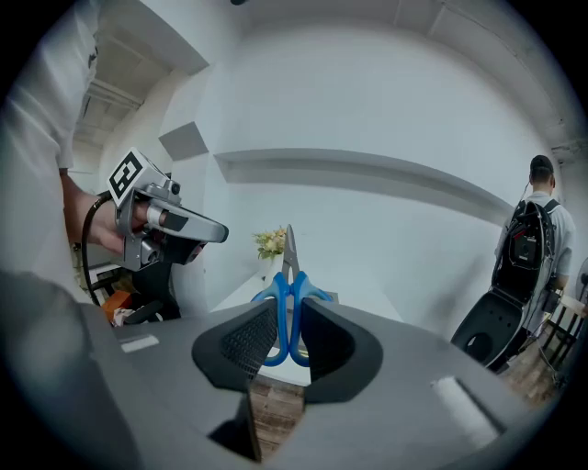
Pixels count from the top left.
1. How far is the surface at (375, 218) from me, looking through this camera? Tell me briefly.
Looks like 71.6 centimetres.
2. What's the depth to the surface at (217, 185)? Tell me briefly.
Close to 81.1 centimetres.
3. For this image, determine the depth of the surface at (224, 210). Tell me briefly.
Maybe 90.8 centimetres.
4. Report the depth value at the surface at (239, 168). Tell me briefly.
85.9 centimetres, roughly.
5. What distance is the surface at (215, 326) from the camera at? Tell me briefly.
Somewhere near 6.2 centimetres.
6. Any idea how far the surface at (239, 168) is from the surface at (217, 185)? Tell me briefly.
approx 19.0 centimetres
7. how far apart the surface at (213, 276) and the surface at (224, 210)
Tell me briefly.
Best guess: 47.0 centimetres.
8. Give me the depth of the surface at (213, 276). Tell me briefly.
Close to 86.2 centimetres.
